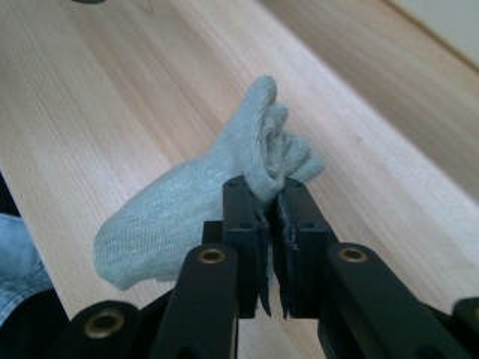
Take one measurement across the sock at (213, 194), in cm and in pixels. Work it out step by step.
True span ≈ 7.2 cm
Edge pixels: (116, 286), (282, 130)
Span in the image = sqrt((282 - 116)^2 + (286 - 130)^2) = 228 px
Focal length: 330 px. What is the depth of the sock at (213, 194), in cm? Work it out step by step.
Distance from the camera = focal length * true span / span in the image = 330 * 7.2 / 228 = 10.4 cm
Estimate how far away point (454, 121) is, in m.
0.142
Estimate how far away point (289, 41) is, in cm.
16.9
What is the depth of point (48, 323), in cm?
20.7
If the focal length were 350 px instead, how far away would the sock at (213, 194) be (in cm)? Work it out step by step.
Distance from the camera = focal length * true span / span in the image = 350 * 7.2 / 228 = 11.1 cm
